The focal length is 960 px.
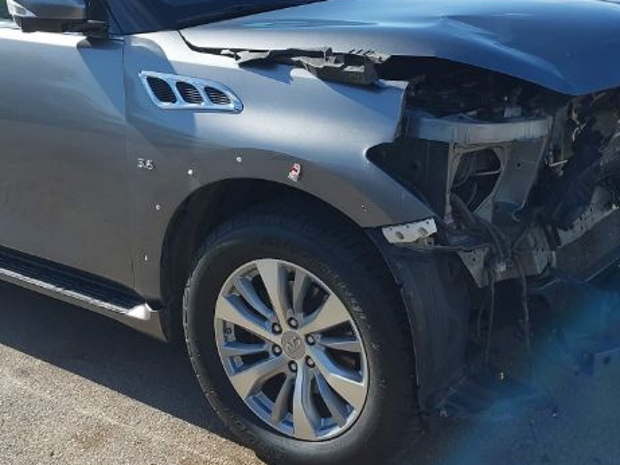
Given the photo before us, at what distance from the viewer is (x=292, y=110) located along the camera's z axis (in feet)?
9.84

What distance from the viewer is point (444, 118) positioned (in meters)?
2.86

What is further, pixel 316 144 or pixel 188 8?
pixel 188 8

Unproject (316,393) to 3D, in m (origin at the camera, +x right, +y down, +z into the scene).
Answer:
(0.02, 0.54, 3.30)

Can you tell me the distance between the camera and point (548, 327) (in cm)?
323

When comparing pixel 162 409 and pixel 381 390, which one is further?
pixel 162 409

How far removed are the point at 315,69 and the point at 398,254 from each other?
63 centimetres

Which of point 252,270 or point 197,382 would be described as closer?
point 252,270

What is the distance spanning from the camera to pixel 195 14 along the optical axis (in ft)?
11.6

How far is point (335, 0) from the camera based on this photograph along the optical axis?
12.7 feet

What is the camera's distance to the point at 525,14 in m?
3.32

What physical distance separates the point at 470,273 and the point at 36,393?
1935 millimetres

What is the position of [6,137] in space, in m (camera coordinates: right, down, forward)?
(-1.22, -0.38, 3.76)

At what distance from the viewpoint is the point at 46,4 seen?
3288mm

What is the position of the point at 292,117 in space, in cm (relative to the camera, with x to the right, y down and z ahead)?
(-6, -36, 299)

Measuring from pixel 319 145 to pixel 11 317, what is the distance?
239 cm

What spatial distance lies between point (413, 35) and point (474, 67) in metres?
0.22

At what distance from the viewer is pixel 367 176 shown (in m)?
2.86

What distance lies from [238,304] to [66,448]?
883 mm

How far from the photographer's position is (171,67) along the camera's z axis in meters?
3.25

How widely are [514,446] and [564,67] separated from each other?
1398mm
